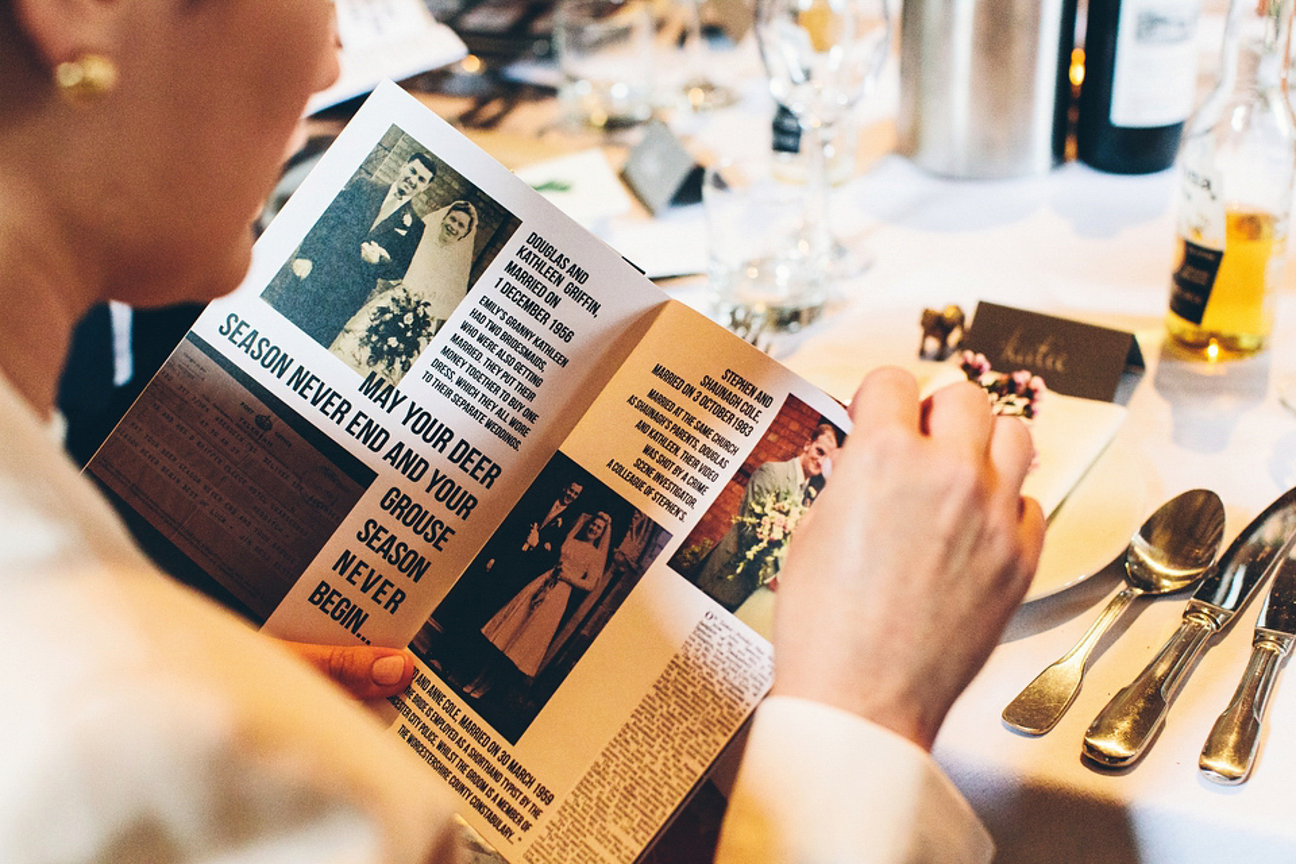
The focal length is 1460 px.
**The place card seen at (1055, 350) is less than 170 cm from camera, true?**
Yes.

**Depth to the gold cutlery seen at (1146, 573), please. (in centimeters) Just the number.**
63.6

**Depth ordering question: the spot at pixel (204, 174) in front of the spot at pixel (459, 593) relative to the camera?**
Yes.

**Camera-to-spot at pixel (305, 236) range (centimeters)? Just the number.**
64.3

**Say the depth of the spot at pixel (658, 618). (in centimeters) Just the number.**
59.2

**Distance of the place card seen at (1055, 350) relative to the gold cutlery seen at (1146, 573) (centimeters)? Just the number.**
18.2

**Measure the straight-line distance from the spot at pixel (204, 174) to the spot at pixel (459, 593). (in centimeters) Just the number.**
19.9

